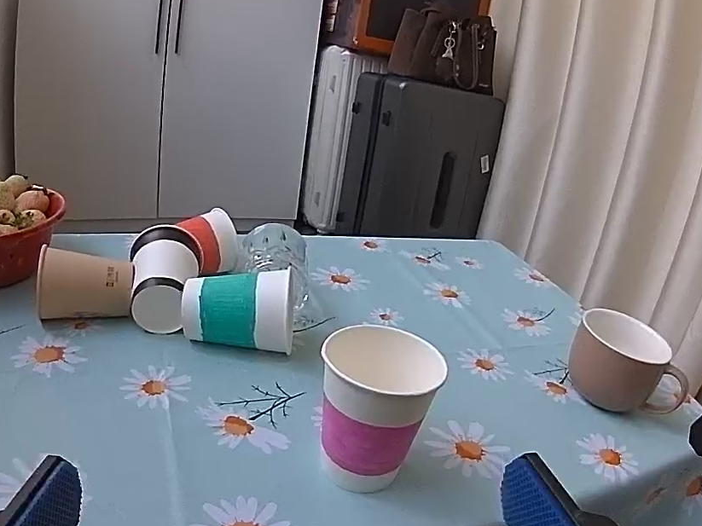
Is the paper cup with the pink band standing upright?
Yes, the paper cup with the pink band is standing upright.
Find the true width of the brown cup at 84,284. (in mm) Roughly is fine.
59 millimeters.
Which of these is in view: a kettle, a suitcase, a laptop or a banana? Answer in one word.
Suitcase
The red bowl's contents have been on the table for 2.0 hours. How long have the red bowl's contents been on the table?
2.0 hours
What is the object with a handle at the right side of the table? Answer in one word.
Mug
